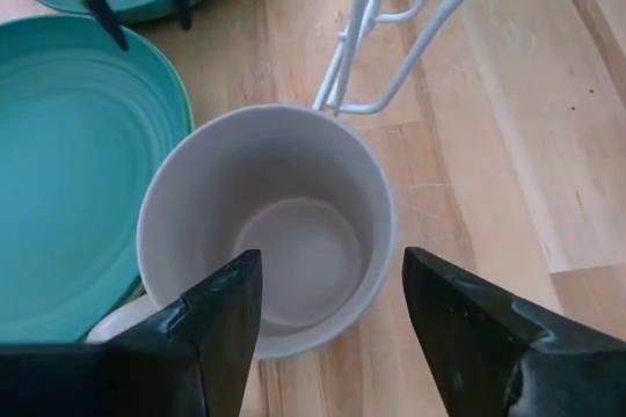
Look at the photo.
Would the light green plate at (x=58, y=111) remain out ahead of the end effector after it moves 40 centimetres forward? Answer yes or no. No.
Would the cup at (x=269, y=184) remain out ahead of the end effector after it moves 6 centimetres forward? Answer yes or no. Yes.
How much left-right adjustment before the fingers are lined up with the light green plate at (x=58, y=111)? It comes to 20.3 centimetres left.
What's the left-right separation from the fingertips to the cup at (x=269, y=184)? 2.6 centimetres left.
